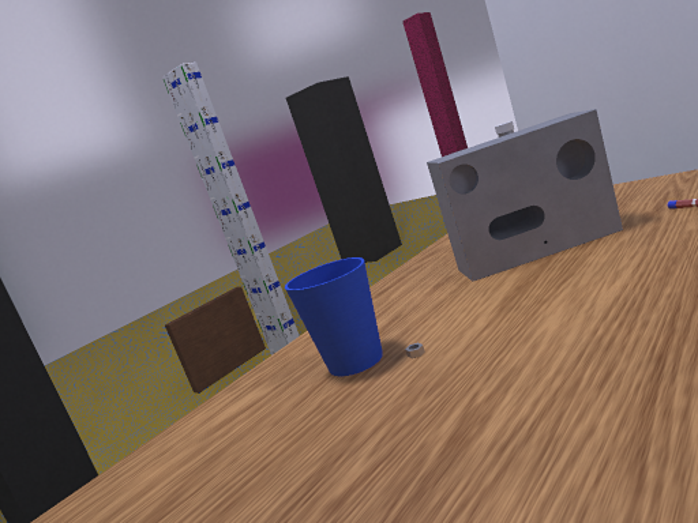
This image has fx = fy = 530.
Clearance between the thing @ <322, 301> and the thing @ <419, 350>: 3 cm
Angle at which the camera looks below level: 12°
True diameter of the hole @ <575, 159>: 5 cm
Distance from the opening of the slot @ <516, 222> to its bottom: 6 cm
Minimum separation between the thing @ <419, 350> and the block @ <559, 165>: 18 cm
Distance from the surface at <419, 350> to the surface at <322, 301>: 11 cm
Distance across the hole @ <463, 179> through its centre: 4 cm
